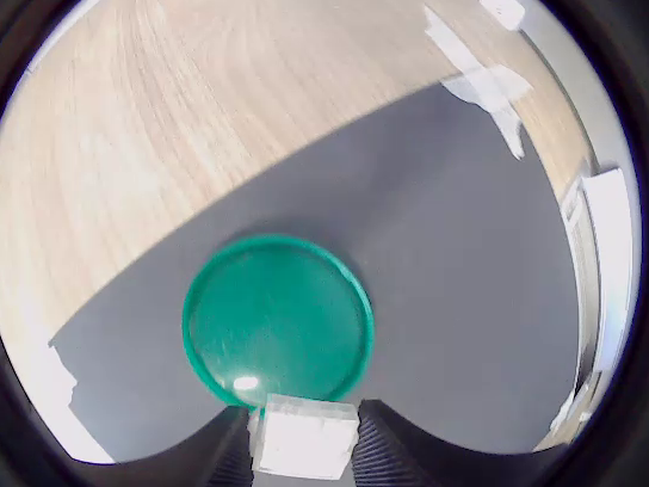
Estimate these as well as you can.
(1) Depth estimate for the lid at <277, 320>, please.
Solution: 14.6 centimeters
(2) What depth would a depth sensor at the camera report for the spot at pixel <371, 119>?
Solution: 15.9 centimeters
(3) Based on this photo, what's the distance between the lid at <277, 320> and the spot at pixel <226, 371>?
Solution: 3.6 centimeters
(4) What's the z-distance of the spot at pixel <119, 429> from the camera?
Solution: 12.9 centimeters
(5) What's the z-distance of the spot at pixel <326, 239> from the camera?
Solution: 15.3 centimeters
(6) Find the distance between the spot at pixel <226, 371> and the camera.
Solution: 14.1 centimeters
(7) what is distance of the spot at pixel <297, 203> to the camera
Solution: 15.2 centimeters
